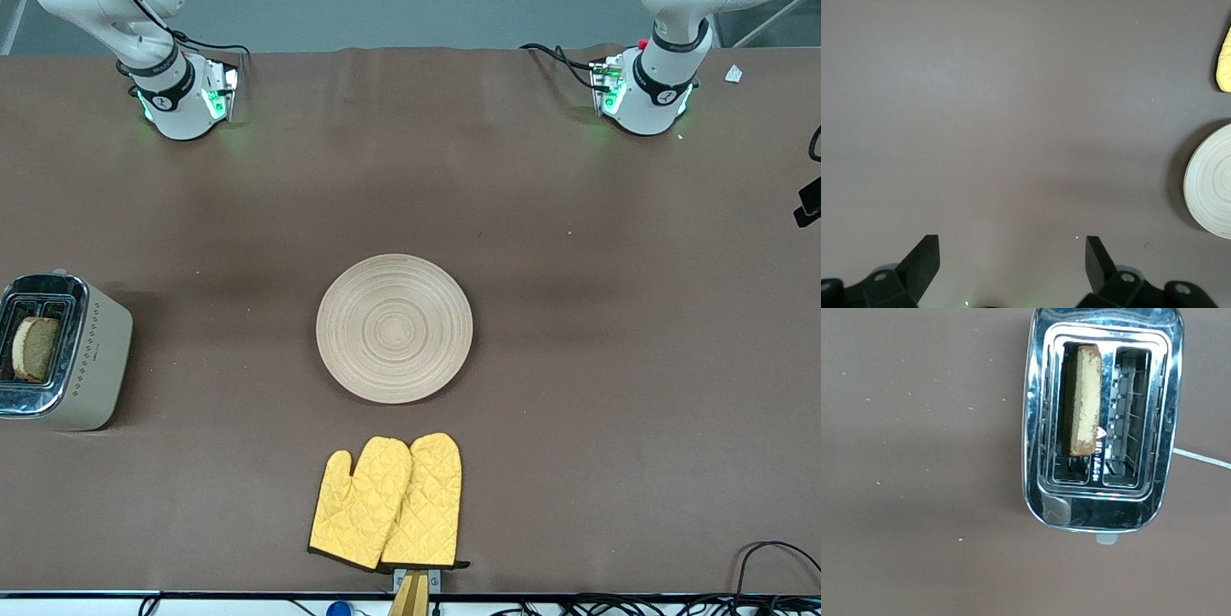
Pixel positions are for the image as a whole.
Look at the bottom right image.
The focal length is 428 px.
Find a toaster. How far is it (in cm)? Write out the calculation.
Position in the image: (1102, 405)
Opposite edges: (1024, 401), (1177, 414)
Apparent size = sqrt((1177 - 1024)^2 + (414 - 401)^2) = 154 px
True size: about 15.4 cm
Distance = focal length * true size / apparent size = 428 * 15.4 / 154 = 42.8 cm
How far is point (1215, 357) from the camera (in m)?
0.59
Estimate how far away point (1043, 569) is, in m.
0.66
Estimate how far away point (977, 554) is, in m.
0.65
